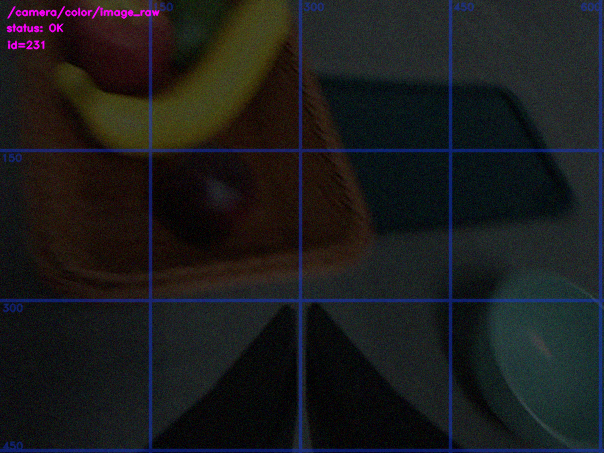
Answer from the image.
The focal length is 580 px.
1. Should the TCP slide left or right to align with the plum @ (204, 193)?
left
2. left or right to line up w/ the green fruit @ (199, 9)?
left
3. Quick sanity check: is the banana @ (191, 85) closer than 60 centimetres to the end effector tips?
yes
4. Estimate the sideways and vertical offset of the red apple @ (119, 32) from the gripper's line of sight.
left 11.5 centimetres; up 3.0 centimetres
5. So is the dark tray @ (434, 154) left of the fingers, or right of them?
right
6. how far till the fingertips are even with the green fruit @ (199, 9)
33.4 centimetres
